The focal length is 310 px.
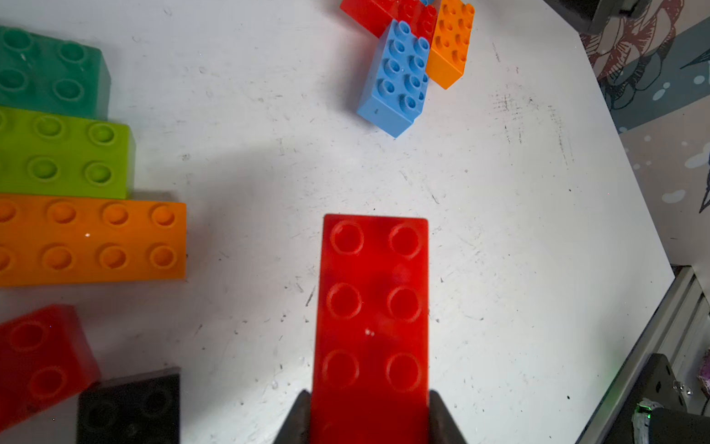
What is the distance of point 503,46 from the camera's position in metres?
0.333

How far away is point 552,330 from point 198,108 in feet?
1.053

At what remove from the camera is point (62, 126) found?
125 mm

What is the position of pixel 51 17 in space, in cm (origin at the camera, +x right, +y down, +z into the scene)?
(-14.2, -8.9, 15.1)

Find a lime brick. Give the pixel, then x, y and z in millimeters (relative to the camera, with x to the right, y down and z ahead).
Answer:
[34, 147], at (-121, -26, 122)

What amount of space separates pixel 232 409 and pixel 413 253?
0.405ft

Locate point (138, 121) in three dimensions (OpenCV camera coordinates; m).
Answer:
(-0.107, -0.046, 0.158)

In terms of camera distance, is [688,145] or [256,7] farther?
[688,145]

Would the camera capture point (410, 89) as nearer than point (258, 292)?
No

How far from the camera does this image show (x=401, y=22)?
0.205 m

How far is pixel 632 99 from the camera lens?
1.494 feet

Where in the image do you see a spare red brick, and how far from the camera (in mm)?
[1, 380], 103 mm

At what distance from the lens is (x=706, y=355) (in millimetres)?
391

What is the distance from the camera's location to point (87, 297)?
0.441ft

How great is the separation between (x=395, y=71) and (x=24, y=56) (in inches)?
6.67

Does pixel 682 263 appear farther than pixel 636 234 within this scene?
Yes

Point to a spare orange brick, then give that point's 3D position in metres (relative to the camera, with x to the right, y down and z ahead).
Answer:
(76, 240), at (-0.106, 0.007, 0.121)

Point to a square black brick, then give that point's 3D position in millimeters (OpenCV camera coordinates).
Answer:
(126, 430), at (-83, 71, 113)

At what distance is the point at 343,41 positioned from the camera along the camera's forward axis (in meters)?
0.230

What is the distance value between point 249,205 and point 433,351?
149mm

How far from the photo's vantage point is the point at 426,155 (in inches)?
9.62

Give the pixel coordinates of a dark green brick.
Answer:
[15, 62]
